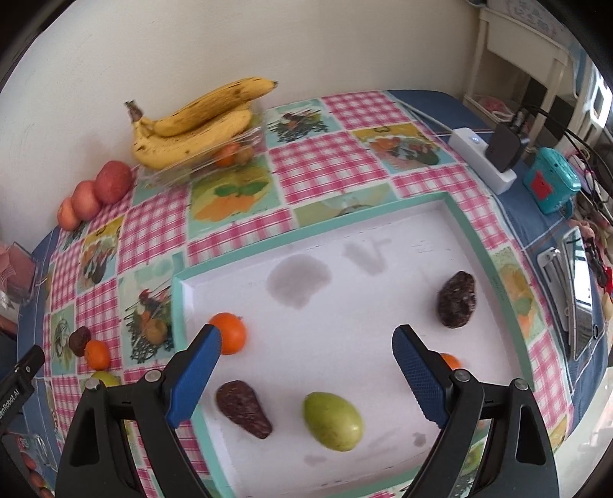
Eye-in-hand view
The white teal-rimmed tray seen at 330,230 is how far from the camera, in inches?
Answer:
~8.5 in
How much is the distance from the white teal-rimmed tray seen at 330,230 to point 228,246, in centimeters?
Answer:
~10.7 cm
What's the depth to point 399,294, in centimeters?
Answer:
~20.0 cm
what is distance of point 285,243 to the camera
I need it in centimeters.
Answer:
~21.5 cm
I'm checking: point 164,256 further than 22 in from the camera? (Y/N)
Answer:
N
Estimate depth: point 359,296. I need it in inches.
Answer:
~8.0 in
